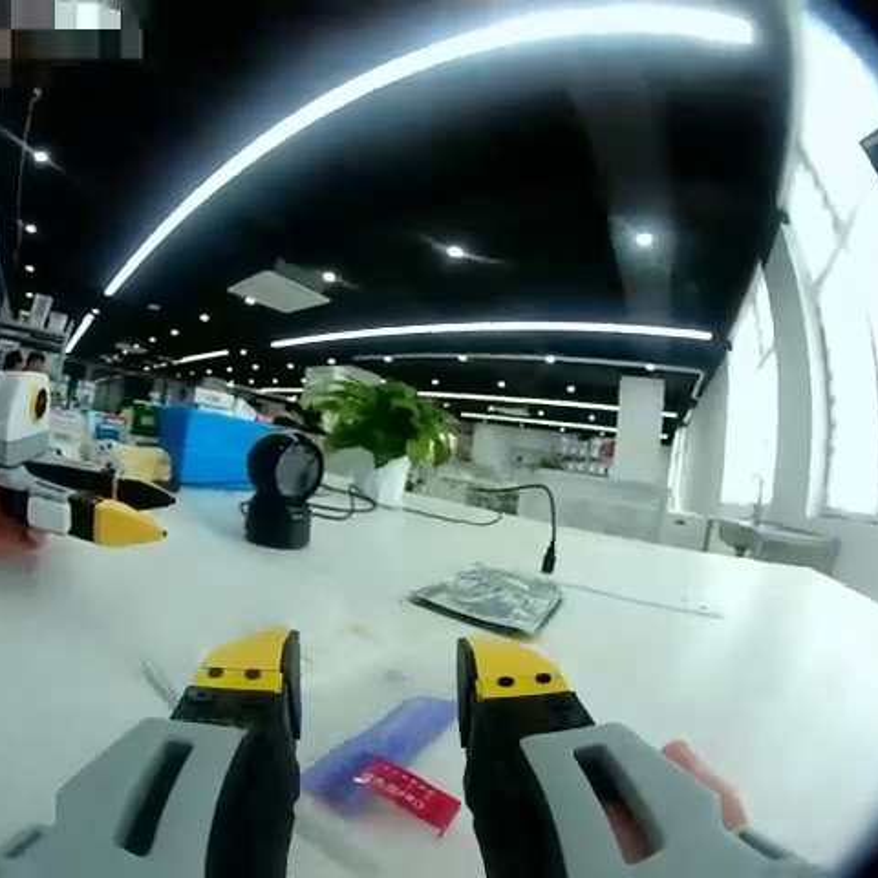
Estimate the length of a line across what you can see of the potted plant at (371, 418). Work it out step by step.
Actual size ≈ 26.7 cm
Opposite edges: (339, 384), (415, 463)
Size in pixels = √((415 - 339)² + (463 - 384)²) = 110 px
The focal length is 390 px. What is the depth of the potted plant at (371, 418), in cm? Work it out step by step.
Distance from the camera = focal length × actual size / size in pixels = 390 × 26.7 / 110 = 94.7 cm
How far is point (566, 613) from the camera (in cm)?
33.8
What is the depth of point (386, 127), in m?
1.828
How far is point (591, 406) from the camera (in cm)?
490.0
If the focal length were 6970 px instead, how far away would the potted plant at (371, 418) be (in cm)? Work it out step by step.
Distance from the camera = focal length × actual size / size in pixels = 6970 × 26.7 / 110 = 1691.8 cm
